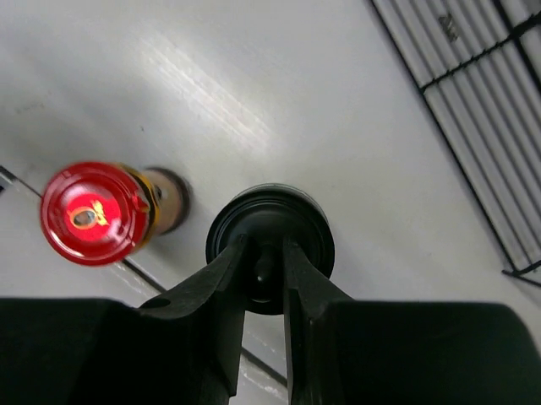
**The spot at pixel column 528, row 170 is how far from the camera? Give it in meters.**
0.338m

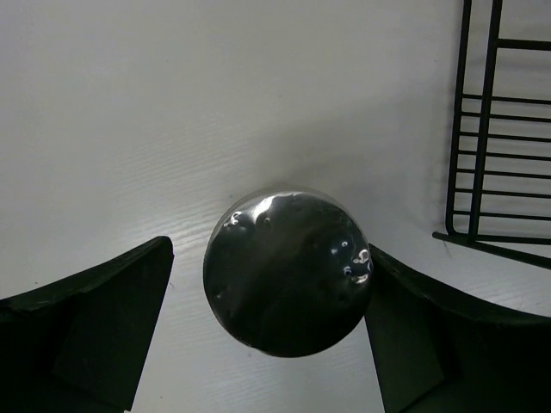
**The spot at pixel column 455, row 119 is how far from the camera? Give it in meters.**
0.253m

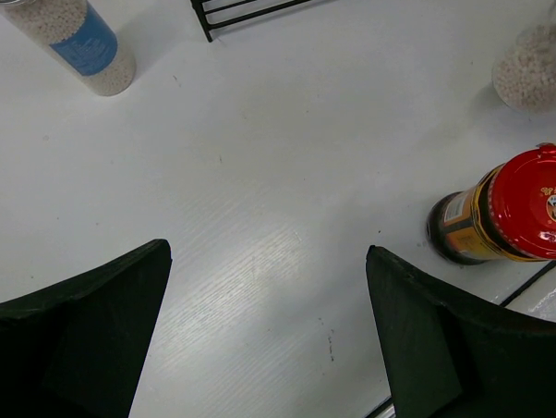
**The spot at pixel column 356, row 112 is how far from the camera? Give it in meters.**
0.365m

